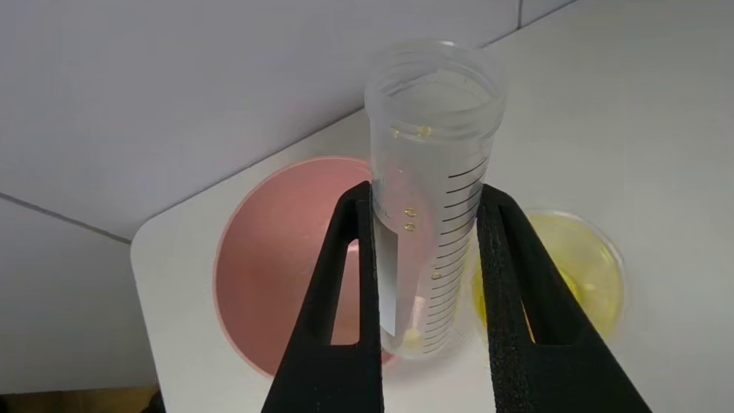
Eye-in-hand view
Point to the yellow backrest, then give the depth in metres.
I can't answer that: there isn't a yellow backrest in the photo.
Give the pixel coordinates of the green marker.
This image doesn't seem to have a green marker in it.
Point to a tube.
x=434, y=175
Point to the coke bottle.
I'd need a view that shows the coke bottle, and this one doesn't.
